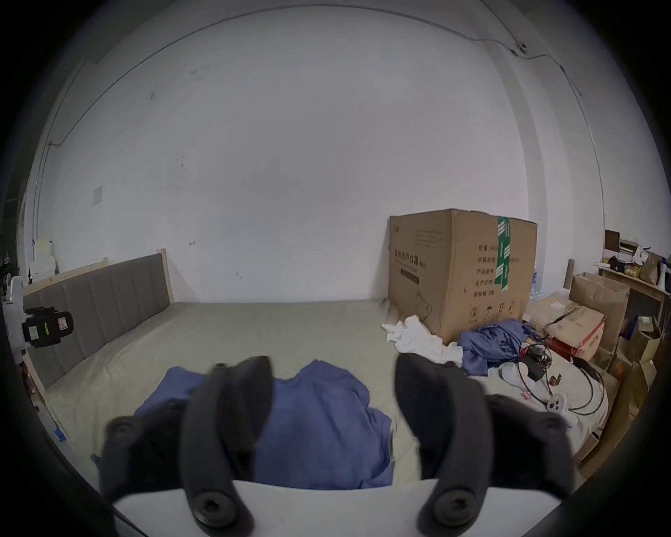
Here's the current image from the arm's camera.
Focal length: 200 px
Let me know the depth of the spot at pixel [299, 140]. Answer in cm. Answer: 100.0
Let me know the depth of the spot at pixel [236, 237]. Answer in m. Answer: 1.092
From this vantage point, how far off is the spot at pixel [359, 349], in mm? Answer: 672
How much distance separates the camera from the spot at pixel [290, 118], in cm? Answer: 96.4
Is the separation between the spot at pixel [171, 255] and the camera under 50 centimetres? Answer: no
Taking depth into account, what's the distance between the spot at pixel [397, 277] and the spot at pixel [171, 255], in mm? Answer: 1491
